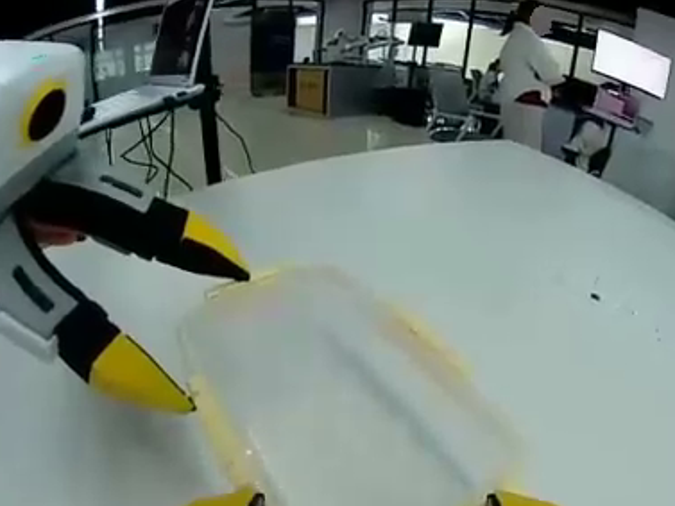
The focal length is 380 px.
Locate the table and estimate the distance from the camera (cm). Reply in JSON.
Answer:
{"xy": [618, 322], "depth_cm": 30.9}

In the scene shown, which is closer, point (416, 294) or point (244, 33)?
point (416, 294)

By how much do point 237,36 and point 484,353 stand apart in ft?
19.845

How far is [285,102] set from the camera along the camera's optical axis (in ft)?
17.039

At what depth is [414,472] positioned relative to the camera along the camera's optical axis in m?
0.162

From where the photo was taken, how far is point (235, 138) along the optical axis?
3485 mm

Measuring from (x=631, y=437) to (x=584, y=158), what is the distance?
3935 millimetres

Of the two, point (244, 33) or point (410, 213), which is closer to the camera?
point (410, 213)

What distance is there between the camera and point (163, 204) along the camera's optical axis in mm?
201

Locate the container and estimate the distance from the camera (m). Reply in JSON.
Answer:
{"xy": [350, 419], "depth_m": 0.192}

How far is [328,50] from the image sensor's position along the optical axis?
464.3 cm

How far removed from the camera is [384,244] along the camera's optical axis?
41.2cm

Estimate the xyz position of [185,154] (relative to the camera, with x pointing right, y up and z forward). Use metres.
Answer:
(-1.301, 0.877, 2.987)

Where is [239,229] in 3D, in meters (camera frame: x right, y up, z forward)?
(-0.116, 0.029, 0.436)

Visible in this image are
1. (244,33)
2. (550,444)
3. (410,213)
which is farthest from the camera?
(244,33)

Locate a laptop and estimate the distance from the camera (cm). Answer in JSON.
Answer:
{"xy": [179, 22], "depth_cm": 57.6}

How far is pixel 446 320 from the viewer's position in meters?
0.304

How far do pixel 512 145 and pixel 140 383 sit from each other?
108.5 cm

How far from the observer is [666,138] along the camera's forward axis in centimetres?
254.8

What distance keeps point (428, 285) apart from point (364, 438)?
0.195 m
